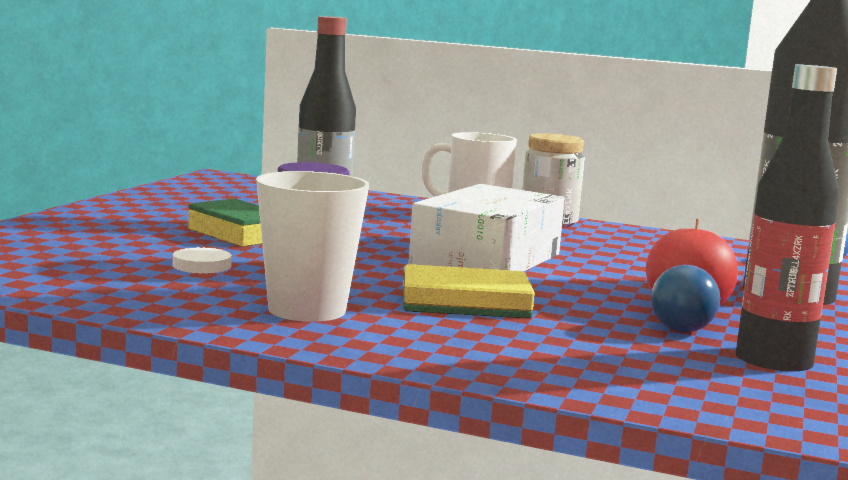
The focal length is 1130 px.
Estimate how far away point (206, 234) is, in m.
1.177
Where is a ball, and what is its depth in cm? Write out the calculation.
Position in the image: (685, 298)
Edges: (651, 298), (719, 298)
Apparent span = 719 - 651 = 68 px
Physical span ≈ 5.5 cm
Depth = focal length × physical span / apparent span = 1130 × 5.5 / 68 = 91.4 cm
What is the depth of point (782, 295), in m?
0.857
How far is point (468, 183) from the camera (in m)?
1.318
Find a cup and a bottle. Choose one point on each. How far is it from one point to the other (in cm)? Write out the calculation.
Cup: pixel (310, 241), depth ≈ 88.7 cm
Bottle: pixel (792, 234), depth ≈ 84.6 cm
Gap across the image ≈ 36.6 cm
Depth gap = 88.7 - 84.6 = 4.1 cm
Distance = √(gap across the image² + depth gap²) = √(36.6² + 4.1²) = 36.8 cm
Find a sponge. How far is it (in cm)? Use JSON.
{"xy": [227, 221], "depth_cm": 115.1}
